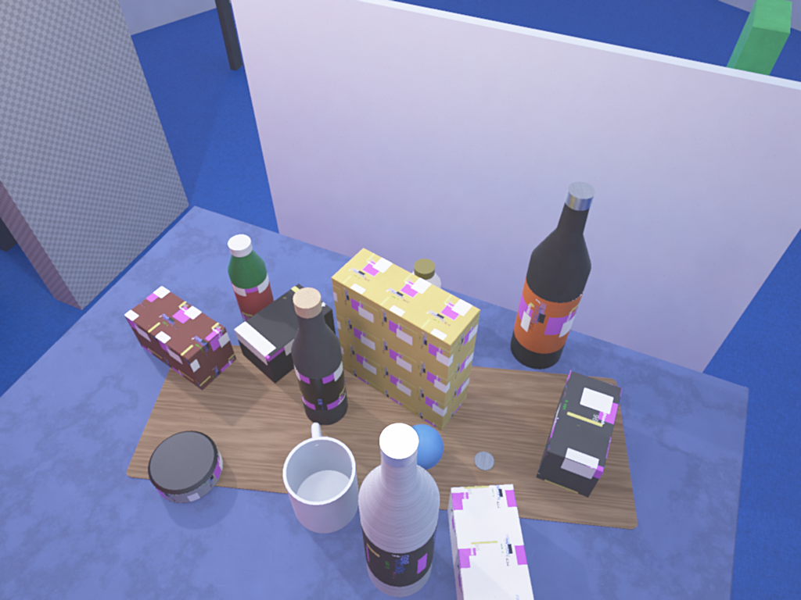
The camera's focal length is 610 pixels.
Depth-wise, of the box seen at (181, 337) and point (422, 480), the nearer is point (422, 480).
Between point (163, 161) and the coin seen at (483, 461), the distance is one hundred seventy-seven centimetres.
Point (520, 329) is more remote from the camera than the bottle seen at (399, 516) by thirty-two centimetres.
